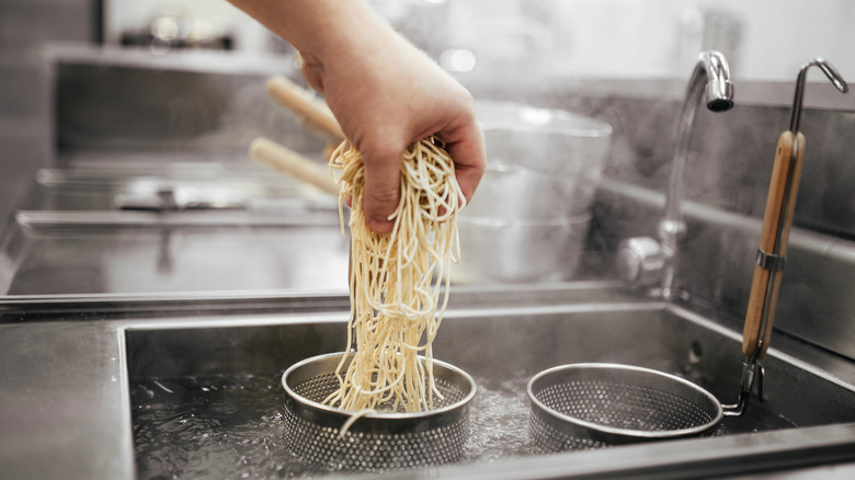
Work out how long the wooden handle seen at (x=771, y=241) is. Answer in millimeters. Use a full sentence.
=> The true length of the wooden handle seen at (x=771, y=241), not its pixel size, is 171 millimeters.
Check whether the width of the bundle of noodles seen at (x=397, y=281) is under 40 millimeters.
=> No
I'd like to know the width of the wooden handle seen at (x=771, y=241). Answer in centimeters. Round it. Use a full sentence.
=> The wooden handle seen at (x=771, y=241) measures 2 centimeters across.
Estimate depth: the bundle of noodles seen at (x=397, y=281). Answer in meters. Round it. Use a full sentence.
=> Relative to the camera, the bundle of noodles seen at (x=397, y=281) sits at a depth of 0.84 meters.
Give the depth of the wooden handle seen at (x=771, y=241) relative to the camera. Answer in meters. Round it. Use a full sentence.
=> The distance between the lens and the wooden handle seen at (x=771, y=241) is 0.84 meters.
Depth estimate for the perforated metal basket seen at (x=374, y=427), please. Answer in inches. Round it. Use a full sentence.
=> From the lens, the perforated metal basket seen at (x=374, y=427) is about 29 inches away.
